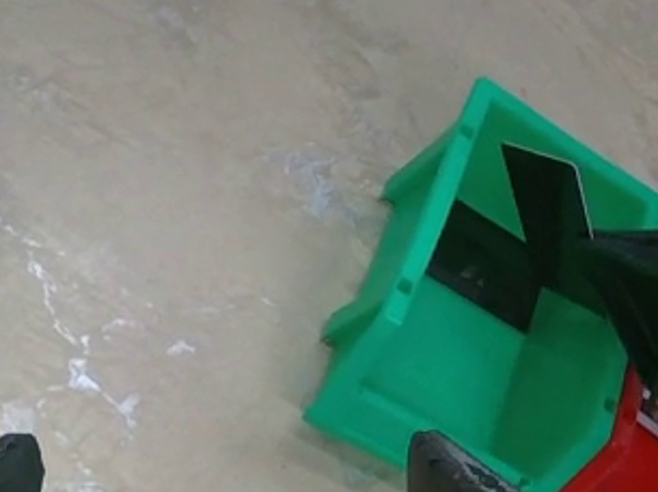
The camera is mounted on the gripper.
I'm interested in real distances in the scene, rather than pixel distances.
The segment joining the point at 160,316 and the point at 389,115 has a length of 185 mm.
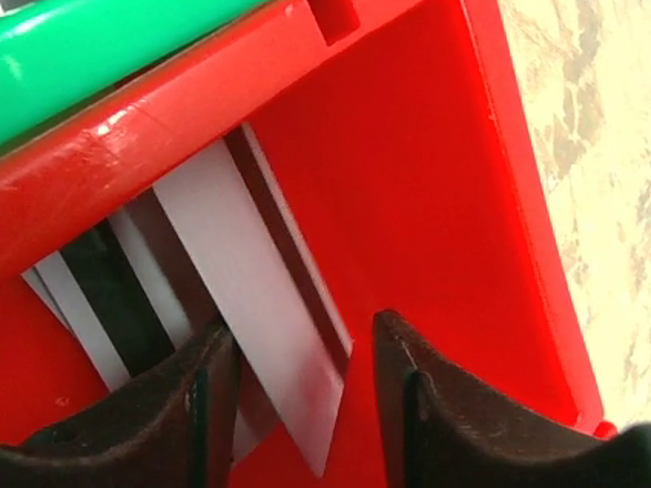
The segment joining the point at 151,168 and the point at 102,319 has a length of 78 mm.
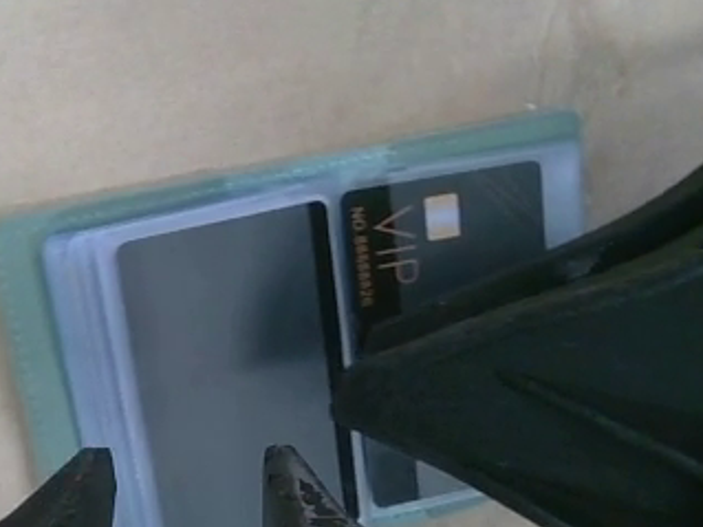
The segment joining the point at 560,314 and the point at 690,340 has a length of 22 mm.
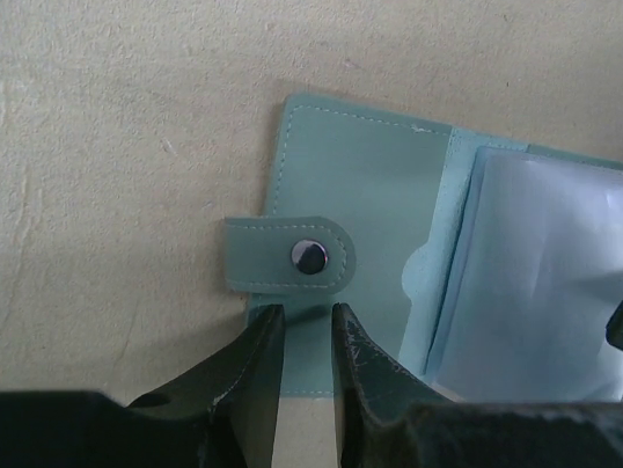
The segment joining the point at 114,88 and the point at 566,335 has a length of 161 mm.
